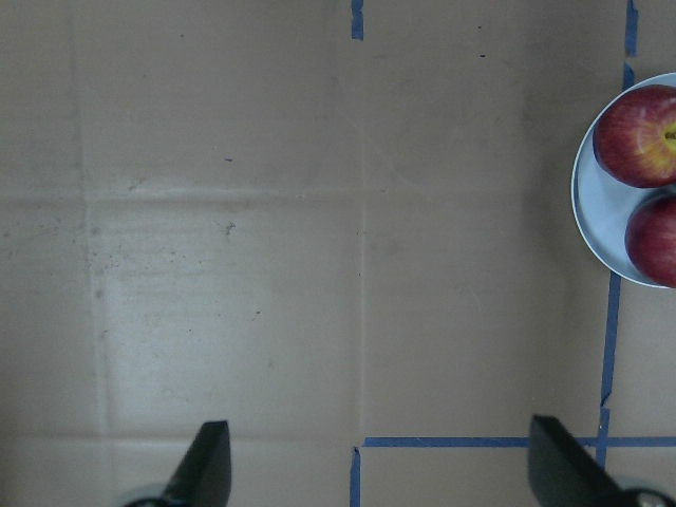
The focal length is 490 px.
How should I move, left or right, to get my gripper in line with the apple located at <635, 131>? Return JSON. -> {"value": "right"}
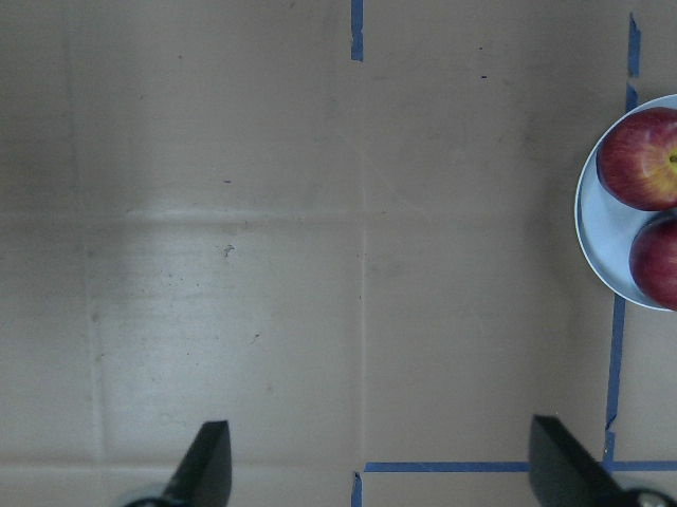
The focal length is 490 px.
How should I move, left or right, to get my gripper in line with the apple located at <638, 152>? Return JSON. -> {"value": "right"}
